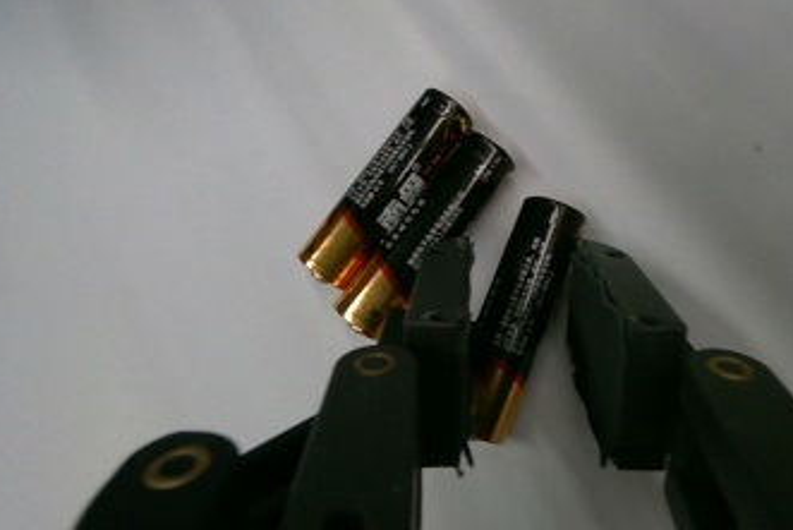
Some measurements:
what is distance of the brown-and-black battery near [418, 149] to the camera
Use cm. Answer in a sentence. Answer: The brown-and-black battery near [418, 149] lies at roughly 11.2 cm from the camera.
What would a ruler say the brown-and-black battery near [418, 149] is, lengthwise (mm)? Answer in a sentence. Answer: The estimated length of the brown-and-black battery near [418, 149] is 49 mm.
